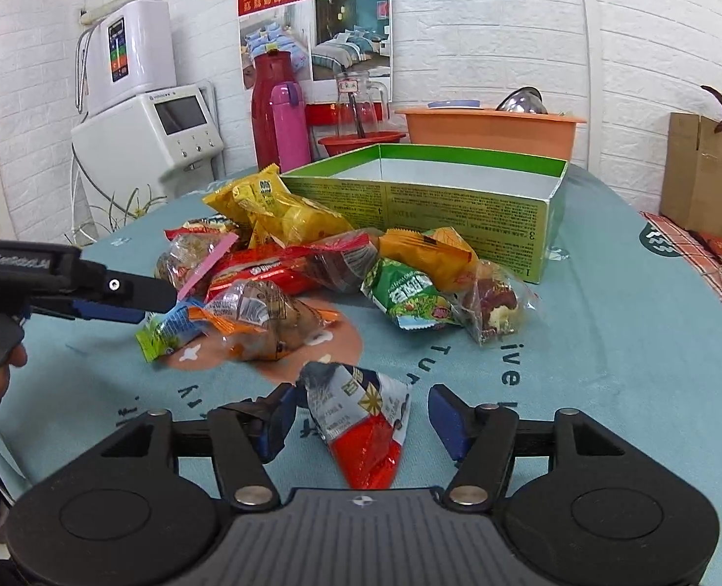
Q: Taking depth into account, what's the distance between the white appliance located at (151, 129) and the open green box located at (460, 198)?
A: 778 millimetres
Q: How far away from the viewer does the white appliance located at (151, 129) sit?
A: 695 millimetres
Q: Identify whichever of the open green box located at (460, 198) and the spot at (140, 438) lies farther from the camera.
A: The open green box located at (460, 198)
Q: What's the z-distance of the spot at (438, 401) from the camera?
A: 114 millimetres
Q: Is the spot at (97, 224) more than 2000 millimetres from where the picture was taken?
A: No
Q: the spot at (207, 434) further than 50 millimetres from cam
A: Yes
